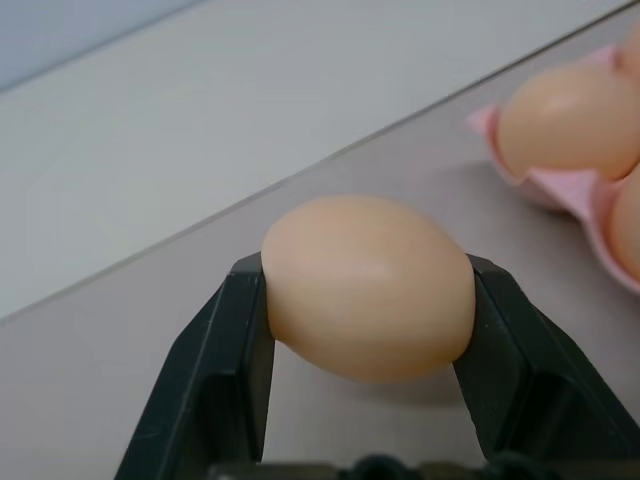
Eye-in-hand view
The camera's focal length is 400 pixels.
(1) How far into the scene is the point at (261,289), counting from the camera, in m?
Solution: 0.078 m
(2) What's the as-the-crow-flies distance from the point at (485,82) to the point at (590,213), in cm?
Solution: 11.8 cm
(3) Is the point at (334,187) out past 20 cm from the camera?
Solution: No
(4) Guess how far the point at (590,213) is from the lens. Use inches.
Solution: 3.6 in
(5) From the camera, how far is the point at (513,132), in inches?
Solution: 4.3 in
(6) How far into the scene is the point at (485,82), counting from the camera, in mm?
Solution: 185 mm
